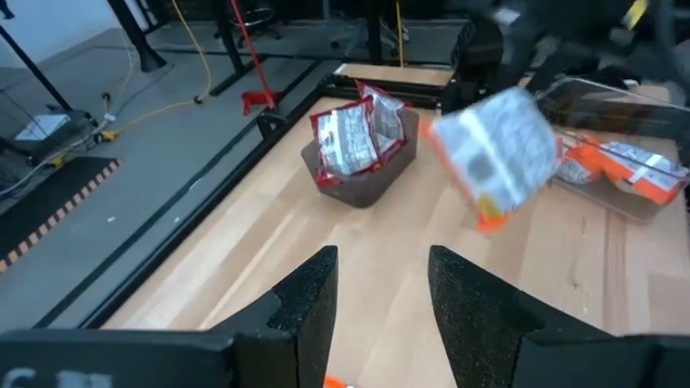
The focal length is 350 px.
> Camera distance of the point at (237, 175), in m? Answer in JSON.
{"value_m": 0.71}
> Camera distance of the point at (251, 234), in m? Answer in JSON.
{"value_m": 0.60}
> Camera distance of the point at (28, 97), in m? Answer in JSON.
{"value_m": 3.41}
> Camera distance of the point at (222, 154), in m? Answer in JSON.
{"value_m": 2.35}
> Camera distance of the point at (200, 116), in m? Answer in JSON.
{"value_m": 2.77}
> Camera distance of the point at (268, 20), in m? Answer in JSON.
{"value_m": 3.72}
